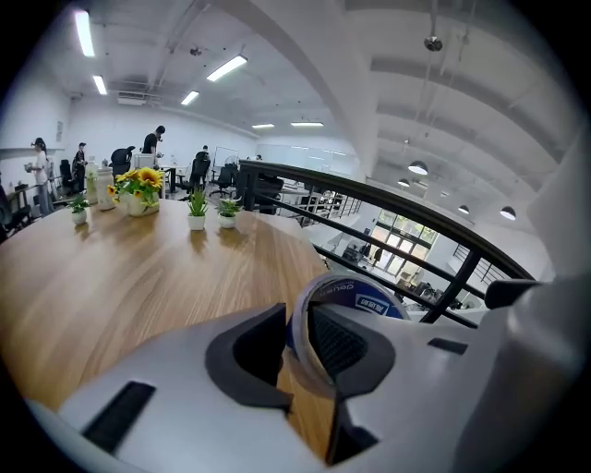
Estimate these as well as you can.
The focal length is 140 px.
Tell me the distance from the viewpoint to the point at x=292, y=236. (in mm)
504mm
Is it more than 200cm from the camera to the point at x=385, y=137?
yes
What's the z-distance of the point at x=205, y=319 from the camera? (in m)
0.158m
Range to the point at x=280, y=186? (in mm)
1543mm
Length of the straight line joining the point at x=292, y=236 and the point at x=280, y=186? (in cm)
120.3cm
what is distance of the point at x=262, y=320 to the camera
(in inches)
3.0in
